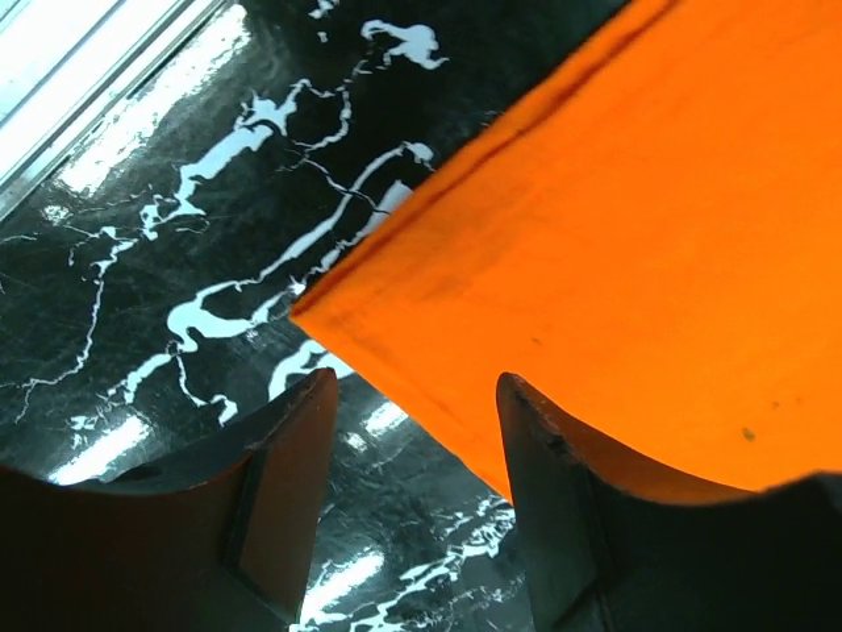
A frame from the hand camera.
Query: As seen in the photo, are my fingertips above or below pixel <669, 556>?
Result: above
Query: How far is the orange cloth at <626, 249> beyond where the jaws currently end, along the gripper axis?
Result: 6.1 cm
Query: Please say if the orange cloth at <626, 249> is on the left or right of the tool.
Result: right
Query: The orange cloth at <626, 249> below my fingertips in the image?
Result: no
